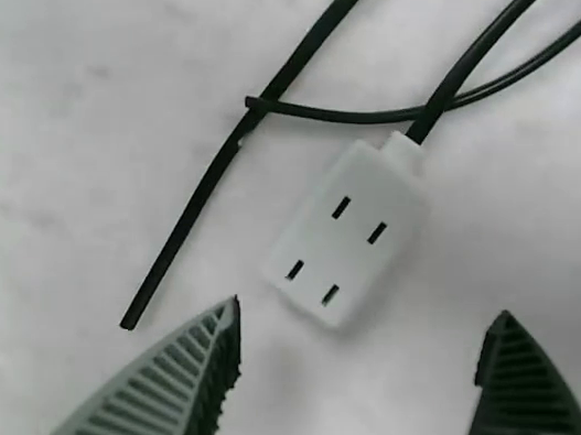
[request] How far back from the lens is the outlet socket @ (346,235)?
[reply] 16.1 centimetres.
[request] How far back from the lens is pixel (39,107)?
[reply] 16.7 centimetres.
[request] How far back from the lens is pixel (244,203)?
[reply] 16.5 centimetres.
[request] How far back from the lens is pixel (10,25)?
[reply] 16.3 centimetres.
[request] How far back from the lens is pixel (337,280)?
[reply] 16.3 centimetres.
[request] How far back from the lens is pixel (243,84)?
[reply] 15.7 centimetres.
